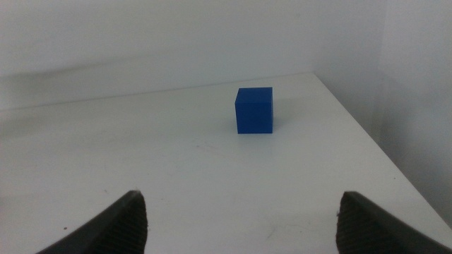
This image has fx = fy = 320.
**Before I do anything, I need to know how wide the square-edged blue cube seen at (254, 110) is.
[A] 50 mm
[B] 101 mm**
[A] 50 mm

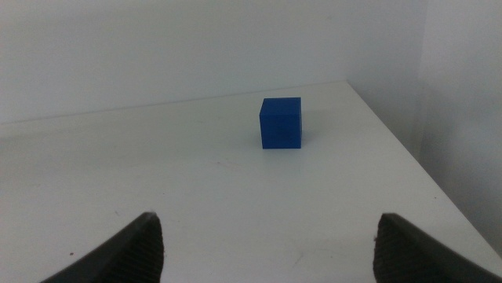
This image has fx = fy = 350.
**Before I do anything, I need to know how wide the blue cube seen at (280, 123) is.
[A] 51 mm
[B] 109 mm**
[A] 51 mm

